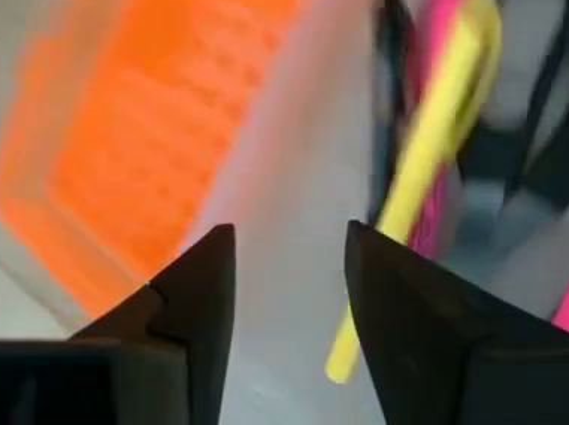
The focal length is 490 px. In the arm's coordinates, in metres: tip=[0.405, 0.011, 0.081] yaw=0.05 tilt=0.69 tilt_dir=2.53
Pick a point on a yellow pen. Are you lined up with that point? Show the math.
Yellow pen: pixel (420, 172)
Spot straight below the gripper: (393, 218)
Gap right in the image ≈ 0.017 m
Gap up in the image ≈ 0.017 m
Image right, in the arm's axes = (cos(yaw), sin(yaw)) = (cos(0.05), sin(0.05)) = (0.999, 0.050)
Image up, in the arm's axes = (-sin(yaw), cos(yaw)) = (-0.050, 0.999)
Move = gap right × image right + gap up × image up = 0.017 × (0.999, 0.050) + 0.017 × (-0.050, 0.999) = (0.016, 0.018) m
Target = tip + move = (0.405, 0.011) + (0.016, 0.018) = (0.421, 0.029) m
Distance to move = √(0.016² + 0.018²) = 0.024 m
Lined up (within 0.02 m)? 0.024 ≥ 0.02, so no
